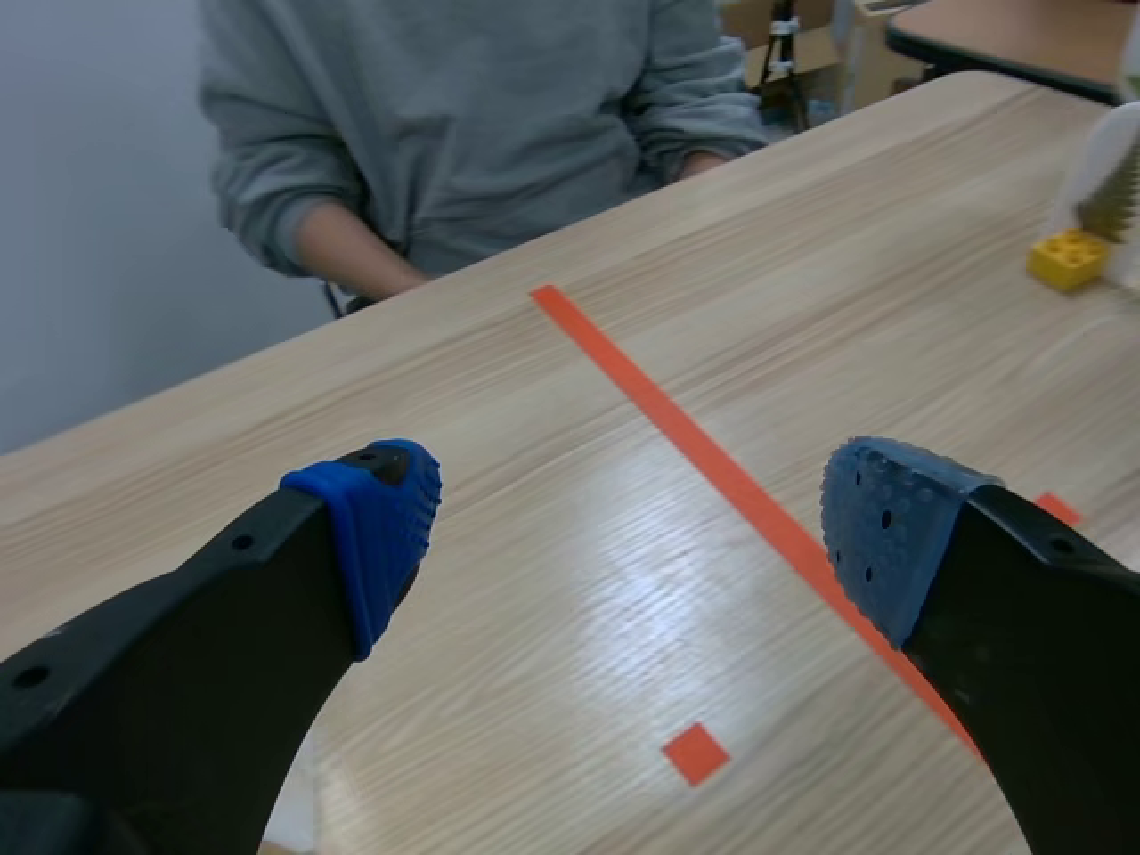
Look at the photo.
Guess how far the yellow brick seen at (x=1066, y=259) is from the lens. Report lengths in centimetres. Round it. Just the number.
45
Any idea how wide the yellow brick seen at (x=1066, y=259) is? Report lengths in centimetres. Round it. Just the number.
4
